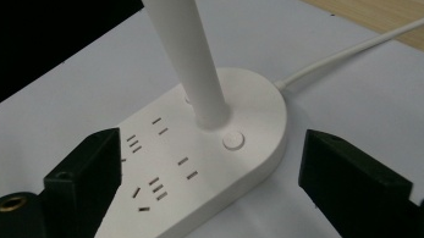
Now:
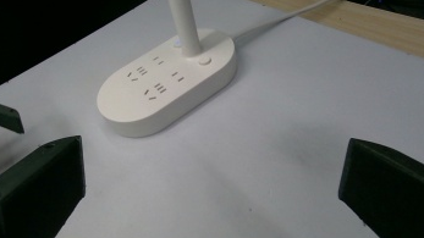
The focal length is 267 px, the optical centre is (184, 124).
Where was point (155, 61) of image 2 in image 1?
[155, 127]
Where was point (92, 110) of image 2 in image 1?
hidden
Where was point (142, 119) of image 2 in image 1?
out of view
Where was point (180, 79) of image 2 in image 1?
[190, 176]
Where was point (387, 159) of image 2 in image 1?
on the gripper
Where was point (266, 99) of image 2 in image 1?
hidden
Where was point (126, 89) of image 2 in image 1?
hidden
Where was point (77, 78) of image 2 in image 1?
[58, 122]
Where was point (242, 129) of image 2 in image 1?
out of view
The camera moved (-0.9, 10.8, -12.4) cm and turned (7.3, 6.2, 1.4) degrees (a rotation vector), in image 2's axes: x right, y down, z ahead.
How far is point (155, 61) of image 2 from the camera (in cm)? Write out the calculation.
Same point in image 1: (155, 127)
Lens distortion: small
With the camera's turn undone = (155, 127) rotated by (-7.3, -6.2, -1.4) degrees = (125, 163)
Shift in y = 163 - 61 = 102 px
Pixels from centre = 163 - 124 = 39 px
Depth = (focal length * move down - pixels from centre * move ahead) / shift = (267 * 10.8 - 39 * (-12.4)) / 102 = (2883.6 - (-483.6)) / 102 = 3367.2 / 102 = 33.0 cm
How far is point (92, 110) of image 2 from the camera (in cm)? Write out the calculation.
Same point in image 1: hidden, so can't triangulate
Estimated depth ≈ 34.7 cm
